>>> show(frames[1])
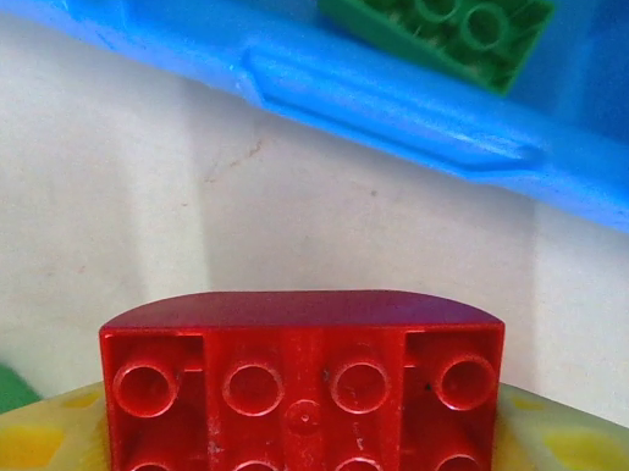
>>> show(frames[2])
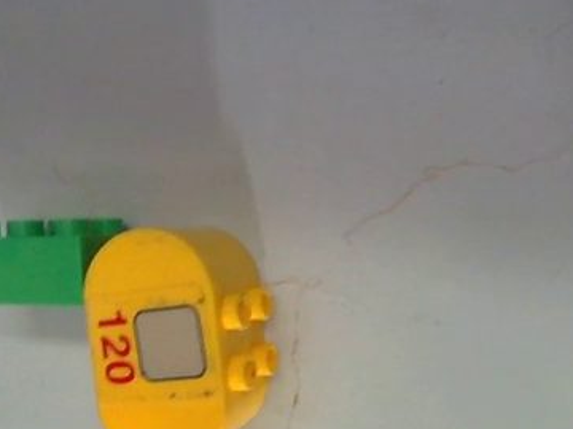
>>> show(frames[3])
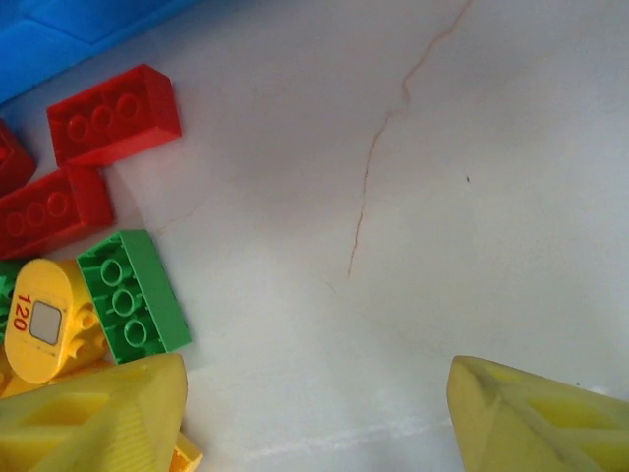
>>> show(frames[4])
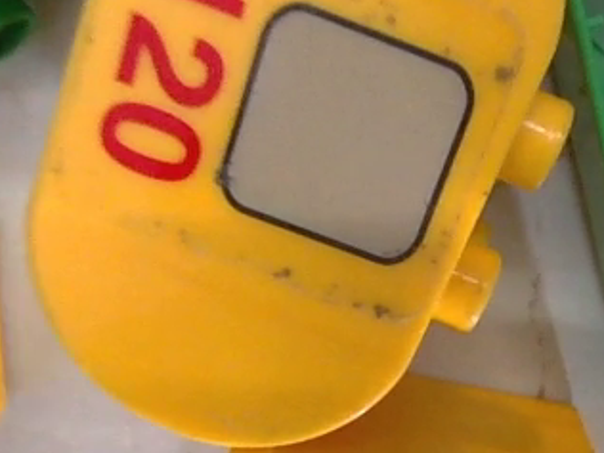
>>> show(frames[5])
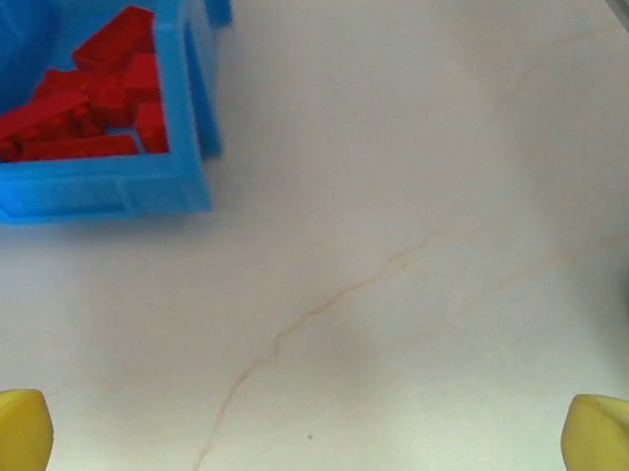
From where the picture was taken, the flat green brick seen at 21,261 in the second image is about 174 millimeters away.
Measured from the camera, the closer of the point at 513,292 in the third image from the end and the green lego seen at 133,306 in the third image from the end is the point at 513,292 in the third image from the end.
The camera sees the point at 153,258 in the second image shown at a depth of 160 millimeters.
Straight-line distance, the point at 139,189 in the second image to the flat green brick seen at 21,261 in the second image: 42 millimeters.
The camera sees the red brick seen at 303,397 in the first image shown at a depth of 73 millimeters.
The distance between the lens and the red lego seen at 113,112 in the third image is 186 millimeters.
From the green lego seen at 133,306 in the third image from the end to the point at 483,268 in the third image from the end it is 159 millimeters.
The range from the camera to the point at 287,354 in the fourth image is 72 millimeters.
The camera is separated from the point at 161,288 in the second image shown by 159 millimeters.
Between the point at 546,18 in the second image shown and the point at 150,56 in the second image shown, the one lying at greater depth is the point at 150,56 in the second image shown.
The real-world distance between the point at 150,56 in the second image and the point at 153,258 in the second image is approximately 70 millimeters.
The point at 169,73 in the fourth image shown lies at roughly 69 millimeters from the camera.
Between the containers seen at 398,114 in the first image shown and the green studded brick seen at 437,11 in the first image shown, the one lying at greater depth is the green studded brick.
